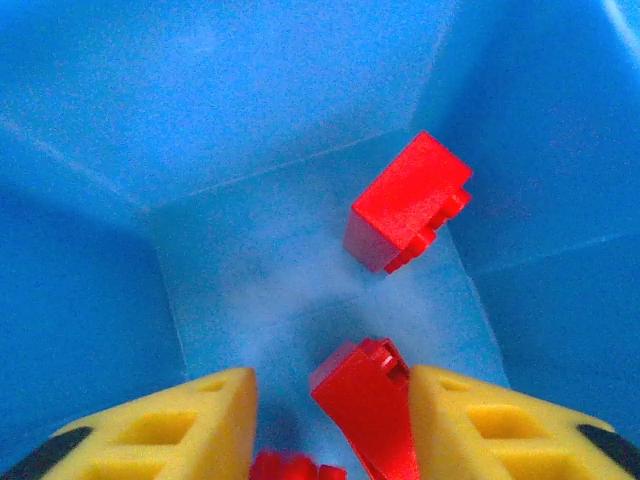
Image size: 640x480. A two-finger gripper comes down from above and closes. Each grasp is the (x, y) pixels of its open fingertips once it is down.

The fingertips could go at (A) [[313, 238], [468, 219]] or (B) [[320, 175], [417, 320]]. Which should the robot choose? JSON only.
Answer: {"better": "B", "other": "blocked"}

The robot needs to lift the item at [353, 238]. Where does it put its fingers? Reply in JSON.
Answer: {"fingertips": [[349, 177], [451, 263]]}

